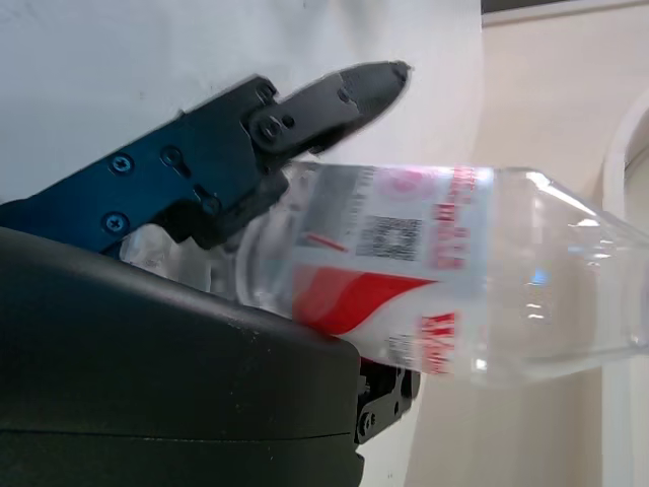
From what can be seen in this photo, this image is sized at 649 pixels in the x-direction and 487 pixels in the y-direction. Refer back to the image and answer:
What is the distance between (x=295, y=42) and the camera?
0.719 feet

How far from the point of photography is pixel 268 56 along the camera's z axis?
201 millimetres

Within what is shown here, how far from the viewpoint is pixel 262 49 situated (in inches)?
7.72

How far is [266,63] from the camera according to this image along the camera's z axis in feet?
0.658

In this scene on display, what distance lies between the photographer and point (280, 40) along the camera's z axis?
207mm

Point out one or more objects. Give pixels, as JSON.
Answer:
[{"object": "bottle", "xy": [446, 275]}]

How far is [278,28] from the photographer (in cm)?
20.5
